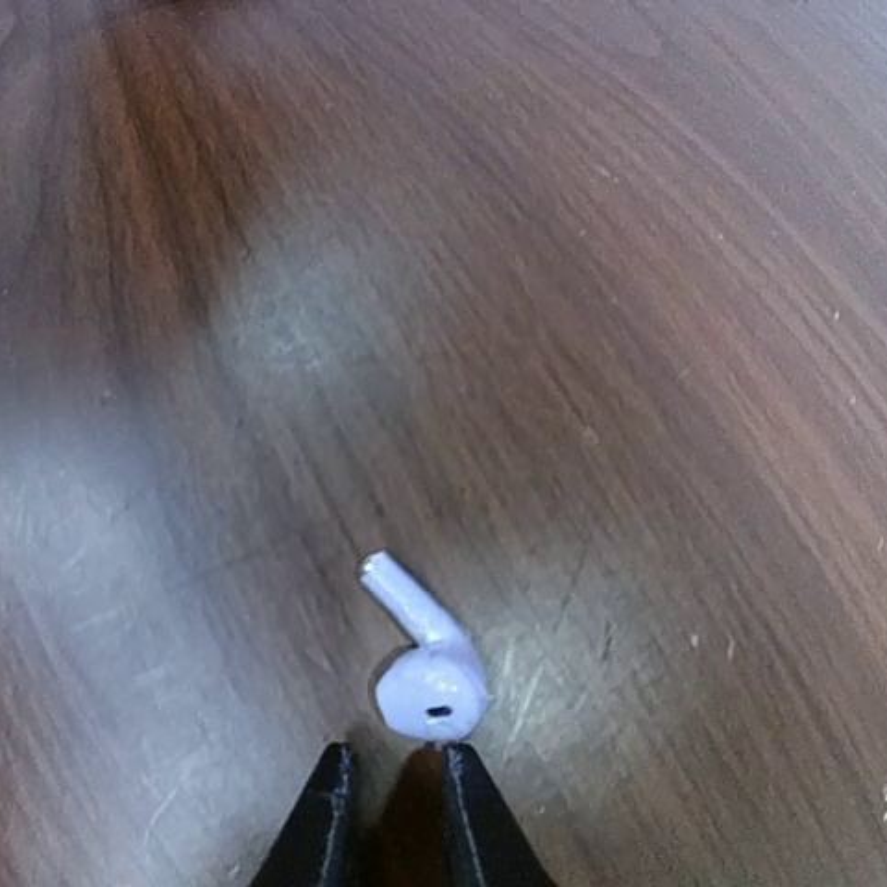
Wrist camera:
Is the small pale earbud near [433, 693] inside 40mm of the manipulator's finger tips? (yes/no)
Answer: yes
